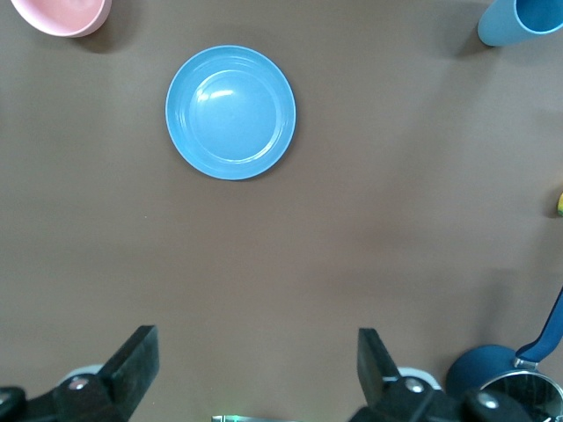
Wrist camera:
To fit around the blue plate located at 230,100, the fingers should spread 20.0 cm.
